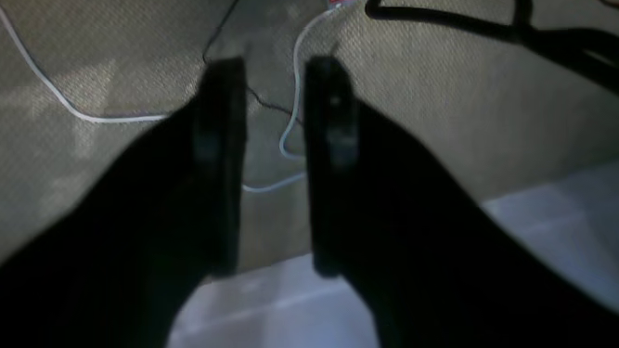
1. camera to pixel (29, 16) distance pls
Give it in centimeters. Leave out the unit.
42.5
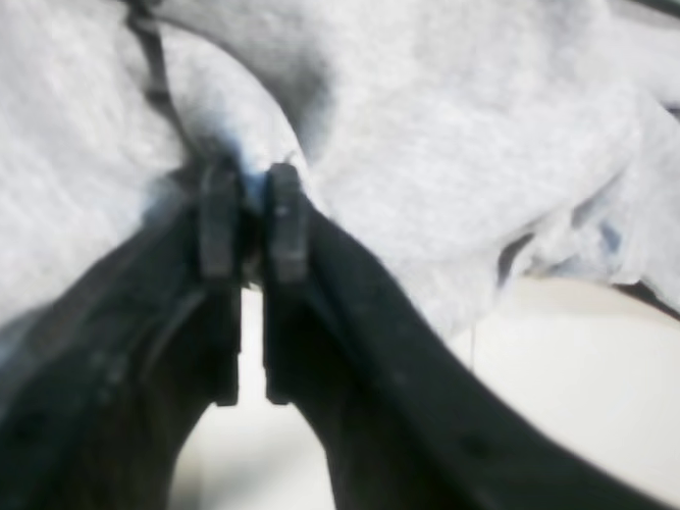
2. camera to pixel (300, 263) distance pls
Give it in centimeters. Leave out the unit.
8.5
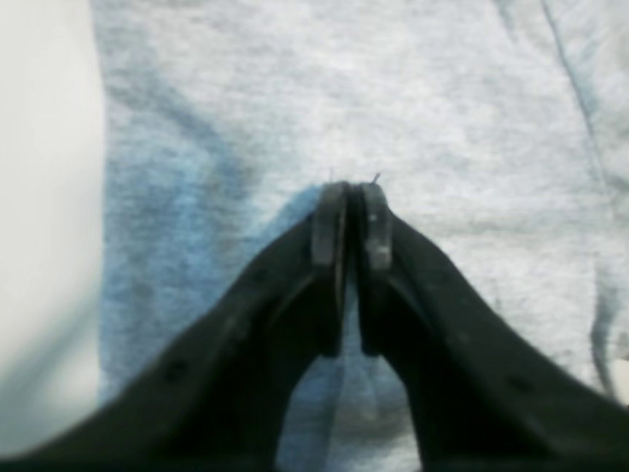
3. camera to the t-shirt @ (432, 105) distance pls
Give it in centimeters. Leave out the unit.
12.0
